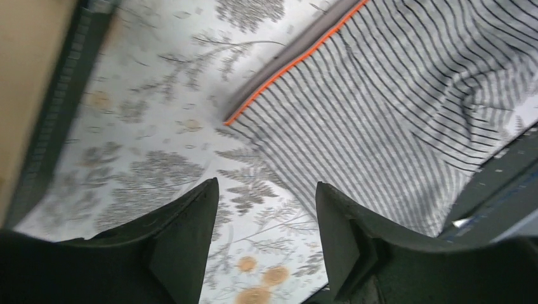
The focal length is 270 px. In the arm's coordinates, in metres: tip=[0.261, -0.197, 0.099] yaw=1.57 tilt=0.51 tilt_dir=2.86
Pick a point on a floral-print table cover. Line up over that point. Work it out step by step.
Floral-print table cover: at (150, 144)
Spot straight below the gripper: (251, 139)
Offset right in the image ≈ -0.079 m
Offset up in the image ≈ 0.001 m
Image right, in the arm's axes = (cos(yaw), sin(yaw)) = (cos(1.57), sin(1.57)) = (0.001, 1.000)
Image up, in the arm's axes = (-sin(yaw), cos(yaw)) = (-1.000, 0.001)
Move = offset right * image right + offset up * image up = -0.079 * (0.001, 1.000) + 0.001 * (-1.000, 0.001) = (-0.001, -0.079) m
Target = tip + move = (0.261, -0.197) + (-0.001, -0.079) = (0.260, -0.276) m
Distance to move = sqrt((-0.001)^2 + (-0.079)^2) = 0.079 m
Lined up before the move (within 0.02 m)? 0.079 >= 0.02, so no
